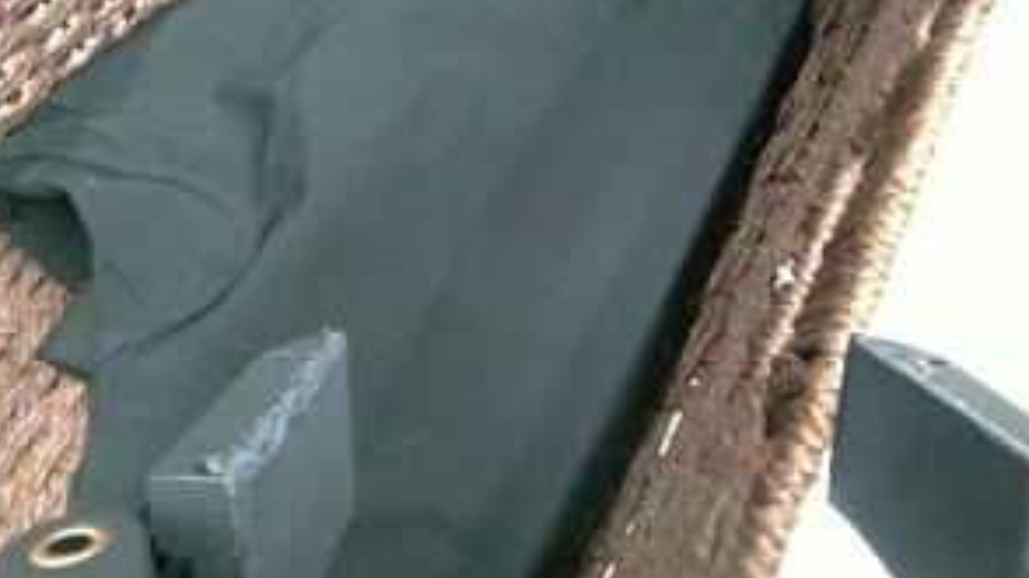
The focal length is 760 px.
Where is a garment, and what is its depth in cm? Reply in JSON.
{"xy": [397, 148], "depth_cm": 22.5}
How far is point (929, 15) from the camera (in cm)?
17.5
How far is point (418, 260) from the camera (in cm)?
22.2
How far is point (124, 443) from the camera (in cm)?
20.2
